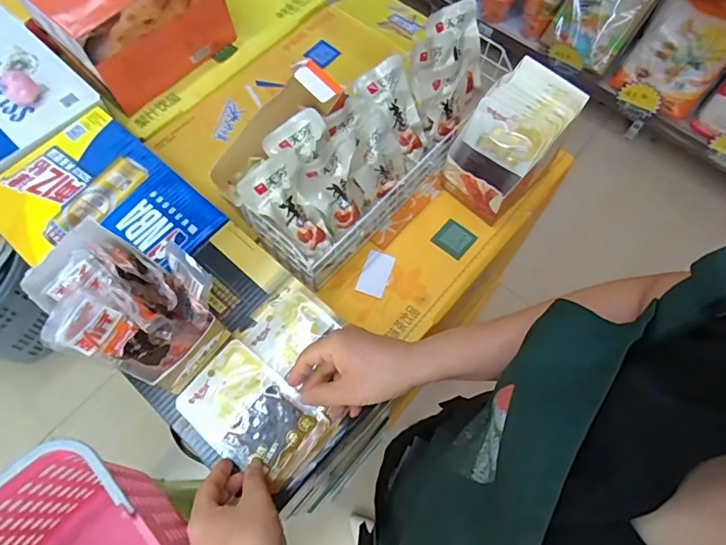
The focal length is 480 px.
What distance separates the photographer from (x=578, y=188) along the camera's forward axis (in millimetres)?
1880

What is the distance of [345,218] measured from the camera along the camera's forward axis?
0.549 meters

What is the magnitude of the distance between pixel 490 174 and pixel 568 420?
0.415 m

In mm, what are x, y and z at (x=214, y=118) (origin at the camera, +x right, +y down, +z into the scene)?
(-224, -232, 724)

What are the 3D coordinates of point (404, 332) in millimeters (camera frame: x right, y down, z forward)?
(50, 72, 578)

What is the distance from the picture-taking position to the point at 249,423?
0.481 meters

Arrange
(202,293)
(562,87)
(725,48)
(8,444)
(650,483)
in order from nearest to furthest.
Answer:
(650,483)
(202,293)
(562,87)
(8,444)
(725,48)

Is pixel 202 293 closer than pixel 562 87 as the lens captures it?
Yes

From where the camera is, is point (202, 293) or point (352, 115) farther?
point (352, 115)

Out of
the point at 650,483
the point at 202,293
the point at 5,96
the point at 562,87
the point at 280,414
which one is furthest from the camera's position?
the point at 5,96

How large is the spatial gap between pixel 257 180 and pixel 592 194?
171.1cm

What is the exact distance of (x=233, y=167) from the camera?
2.143 ft

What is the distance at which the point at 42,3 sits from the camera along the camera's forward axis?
2.031 ft

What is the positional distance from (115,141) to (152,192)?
0.105 meters

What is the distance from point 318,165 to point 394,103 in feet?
0.613

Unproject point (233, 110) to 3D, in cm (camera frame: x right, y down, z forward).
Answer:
(-19.7, -24.6, 72.8)

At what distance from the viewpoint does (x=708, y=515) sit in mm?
178

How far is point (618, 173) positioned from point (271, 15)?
4.929ft

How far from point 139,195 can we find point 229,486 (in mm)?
371

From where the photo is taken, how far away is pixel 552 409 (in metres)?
0.259

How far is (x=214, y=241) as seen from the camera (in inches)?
22.34

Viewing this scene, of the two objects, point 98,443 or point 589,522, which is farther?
point 98,443

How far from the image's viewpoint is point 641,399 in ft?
0.748
